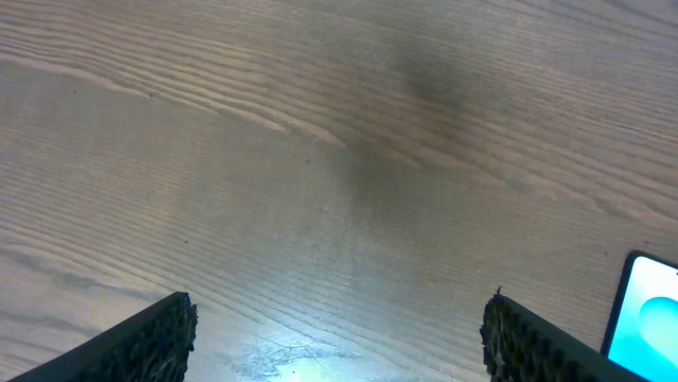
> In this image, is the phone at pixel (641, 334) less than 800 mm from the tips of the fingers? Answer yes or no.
yes
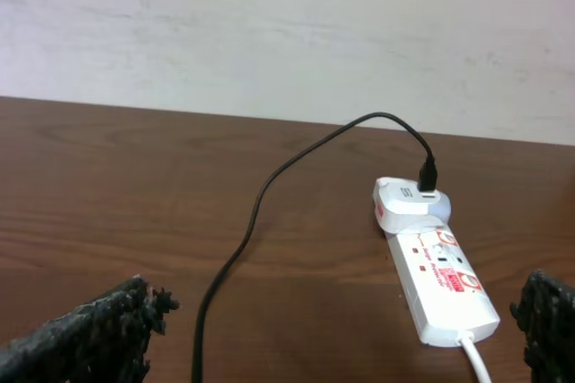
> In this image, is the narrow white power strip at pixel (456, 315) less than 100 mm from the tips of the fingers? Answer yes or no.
no
